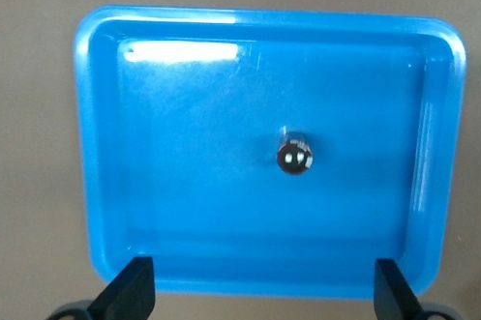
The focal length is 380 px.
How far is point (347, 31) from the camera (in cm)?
31.5
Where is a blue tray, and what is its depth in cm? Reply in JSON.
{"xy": [193, 94], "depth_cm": 34.9}
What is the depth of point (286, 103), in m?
0.353
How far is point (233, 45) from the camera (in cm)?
34.1
